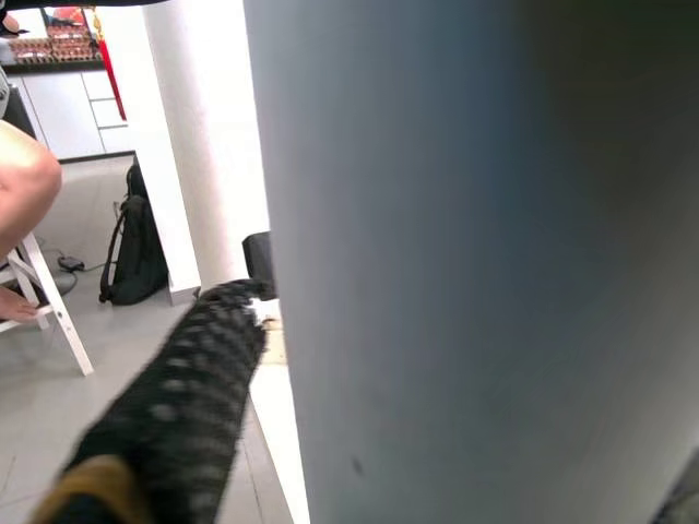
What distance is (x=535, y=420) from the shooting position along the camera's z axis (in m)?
0.062

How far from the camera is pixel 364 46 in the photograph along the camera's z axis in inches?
1.74

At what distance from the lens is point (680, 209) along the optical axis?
0.050 m

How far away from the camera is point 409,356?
5.9 cm

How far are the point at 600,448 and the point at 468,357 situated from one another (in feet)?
0.092

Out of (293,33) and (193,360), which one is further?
(193,360)

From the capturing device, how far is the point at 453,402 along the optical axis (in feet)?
0.198

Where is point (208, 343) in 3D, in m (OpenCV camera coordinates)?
(-0.024, 0.015, 0.076)

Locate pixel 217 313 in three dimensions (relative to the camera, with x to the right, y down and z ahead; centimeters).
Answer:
(-2.5, 1.0, 8.3)

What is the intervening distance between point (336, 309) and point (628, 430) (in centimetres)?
4.7

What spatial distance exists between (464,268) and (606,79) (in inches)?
1.02

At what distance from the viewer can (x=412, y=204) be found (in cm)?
5.1

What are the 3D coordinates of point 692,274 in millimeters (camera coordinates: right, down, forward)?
(42, 2, 53)

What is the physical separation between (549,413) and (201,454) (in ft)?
0.162

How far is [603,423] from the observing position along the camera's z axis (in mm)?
63

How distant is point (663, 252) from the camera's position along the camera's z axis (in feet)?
0.168

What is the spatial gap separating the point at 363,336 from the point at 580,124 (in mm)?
37

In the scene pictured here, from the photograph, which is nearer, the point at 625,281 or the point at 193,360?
the point at 625,281

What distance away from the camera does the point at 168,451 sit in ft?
0.196

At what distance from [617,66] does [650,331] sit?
33 mm
